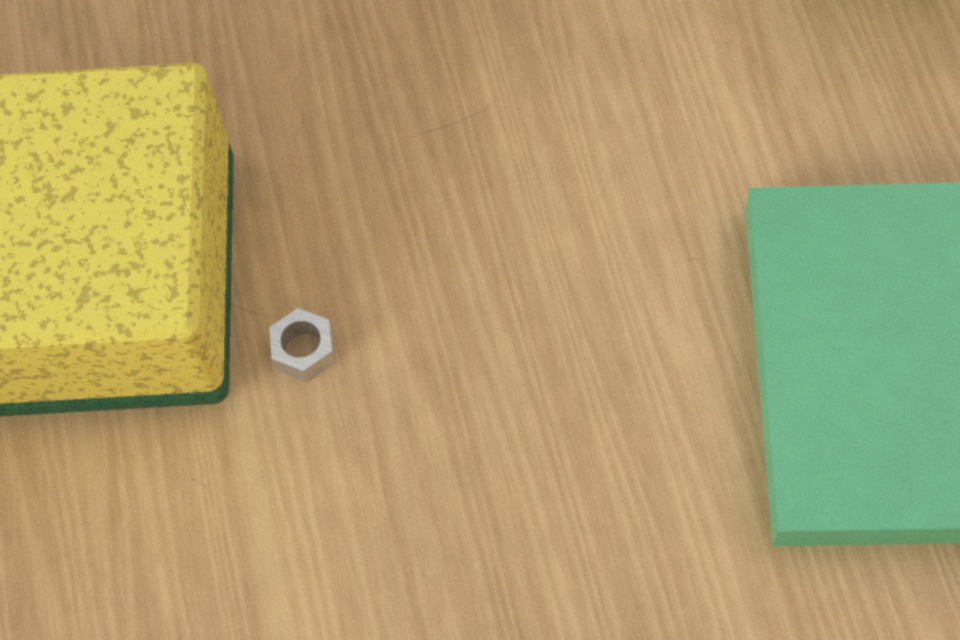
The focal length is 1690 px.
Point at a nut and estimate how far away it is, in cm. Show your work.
Position in the image: (296, 328)
Endpoints: (299, 309), (305, 381)
Apparent span = sqrt((305 - 299)**2 + (381 - 309)**2) = 72 px
Physical span ~ 1.6 cm
Depth = focal length * physical span / apparent span = 1690 * 1.6 / 72 = 37.6 cm
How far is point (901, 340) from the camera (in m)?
0.350
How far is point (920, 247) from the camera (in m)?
0.359
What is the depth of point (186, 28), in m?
0.402
